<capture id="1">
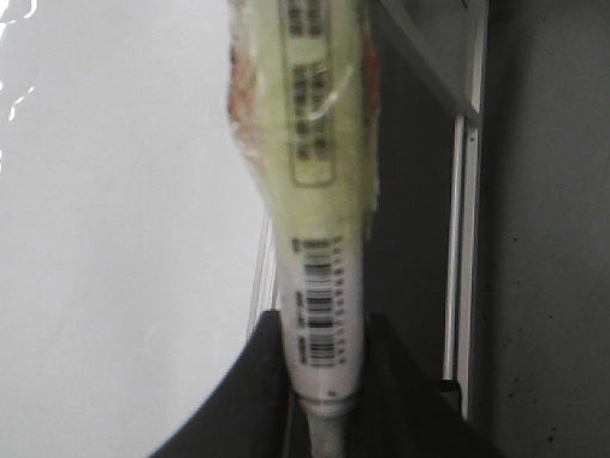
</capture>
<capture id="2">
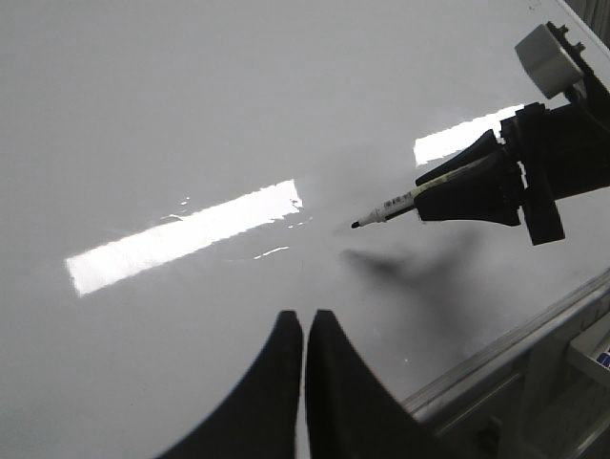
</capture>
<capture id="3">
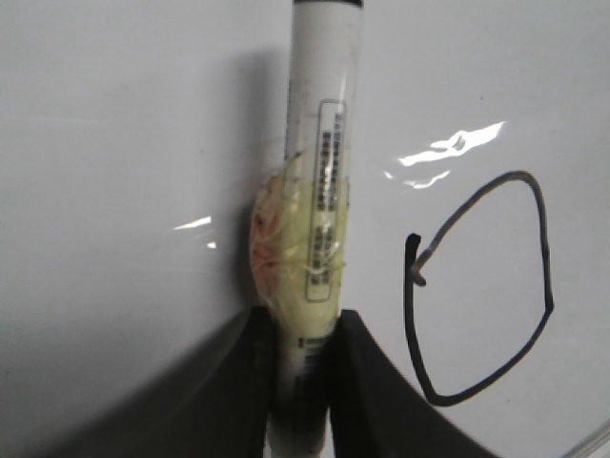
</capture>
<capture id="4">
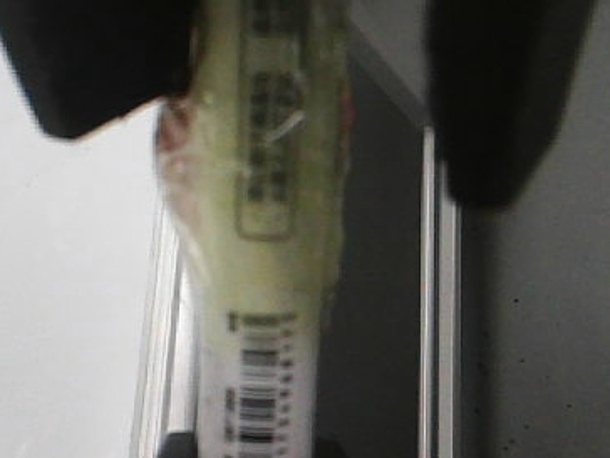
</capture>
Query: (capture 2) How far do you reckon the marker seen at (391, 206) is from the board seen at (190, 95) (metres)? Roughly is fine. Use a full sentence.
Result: The Euclidean distance from the marker seen at (391, 206) to the board seen at (190, 95) measures 0.20 m.
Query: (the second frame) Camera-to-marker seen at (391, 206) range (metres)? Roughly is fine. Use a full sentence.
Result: The z-distance from the camera to the marker seen at (391, 206) is 0.38 m.
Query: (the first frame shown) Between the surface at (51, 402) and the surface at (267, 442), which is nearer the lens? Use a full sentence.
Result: In the comparison between the surface at (267, 442) and the surface at (51, 402), the closer to the camera is the surface at (267, 442).
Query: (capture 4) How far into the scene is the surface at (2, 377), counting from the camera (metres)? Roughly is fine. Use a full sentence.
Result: From the look of it, the surface at (2, 377) is 0.26 m from the camera.
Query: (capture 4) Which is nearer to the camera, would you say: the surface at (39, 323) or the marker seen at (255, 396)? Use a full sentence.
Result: Between the marker seen at (255, 396) and the surface at (39, 323), the nearer to the camera turns out to be the marker seen at (255, 396).
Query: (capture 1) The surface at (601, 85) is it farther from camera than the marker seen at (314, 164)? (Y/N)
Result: Y.
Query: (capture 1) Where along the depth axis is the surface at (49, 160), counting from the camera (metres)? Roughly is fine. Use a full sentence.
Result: Along the camera's viewing axis, the surface at (49, 160) is 0.27 m out.
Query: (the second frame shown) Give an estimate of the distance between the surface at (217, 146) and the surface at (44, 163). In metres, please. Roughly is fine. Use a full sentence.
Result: Measured in 3D, the distance from the surface at (217, 146) to the surface at (44, 163) is 0.13 m.
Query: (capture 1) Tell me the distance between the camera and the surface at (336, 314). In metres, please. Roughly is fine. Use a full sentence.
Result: The picture puts the surface at (336, 314) at a depth of 0.09 m.
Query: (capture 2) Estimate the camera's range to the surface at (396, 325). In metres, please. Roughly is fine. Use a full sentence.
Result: The camera is separated from the surface at (396, 325) by 0.39 m.
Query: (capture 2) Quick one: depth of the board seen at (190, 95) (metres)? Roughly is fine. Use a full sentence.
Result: From where the picture was taken, the board seen at (190, 95) is about 0.41 m away.
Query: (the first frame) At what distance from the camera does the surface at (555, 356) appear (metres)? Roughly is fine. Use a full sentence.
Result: The distance between the lens and the surface at (555, 356) is 0.96 m.
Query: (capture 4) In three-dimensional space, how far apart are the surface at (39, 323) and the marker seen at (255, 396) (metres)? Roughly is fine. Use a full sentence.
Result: Going straight from the surface at (39, 323) to the marker seen at (255, 396) covers 0.19 m.
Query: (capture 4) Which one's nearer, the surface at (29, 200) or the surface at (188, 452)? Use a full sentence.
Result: From the camera's viewpoint, the closer of the surface at (29, 200) and the surface at (188, 452) is the surface at (188, 452).
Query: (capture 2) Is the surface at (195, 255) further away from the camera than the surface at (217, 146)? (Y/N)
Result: N.
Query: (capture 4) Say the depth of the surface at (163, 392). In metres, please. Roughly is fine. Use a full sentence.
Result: The range from the camera to the surface at (163, 392) is 0.26 m.
